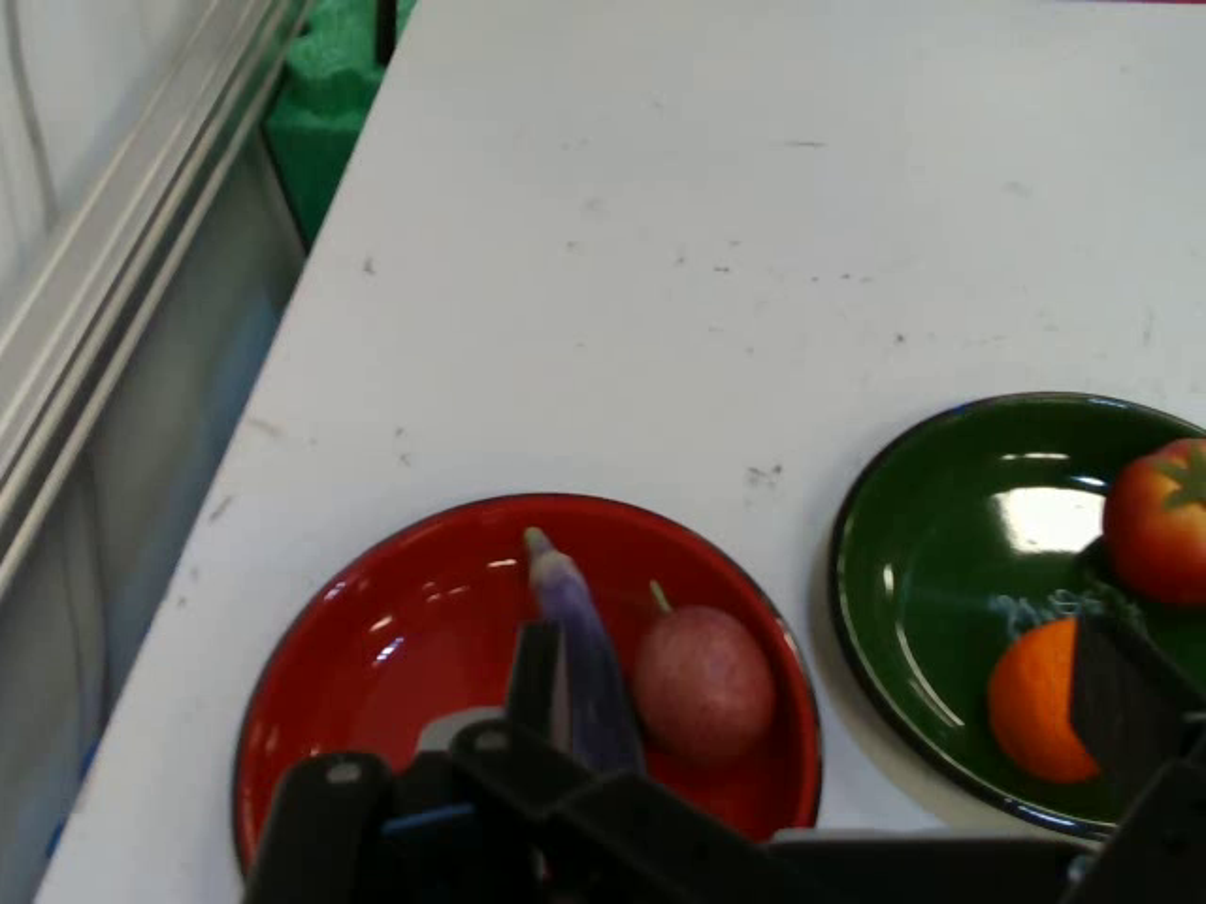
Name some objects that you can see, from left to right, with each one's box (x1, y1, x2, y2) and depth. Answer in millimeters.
1. red plate: [234, 495, 820, 866], 543 mm
2. green cloth: [266, 0, 383, 245], 918 mm
3. purple eggplant: [524, 527, 644, 772], 472 mm
4. round pink fruit: [633, 606, 774, 767], 463 mm
5. green plate: [829, 394, 1206, 838], 558 mm
6. orange fruit: [987, 618, 1099, 783], 465 mm
7. red tomato: [1102, 439, 1206, 606], 499 mm

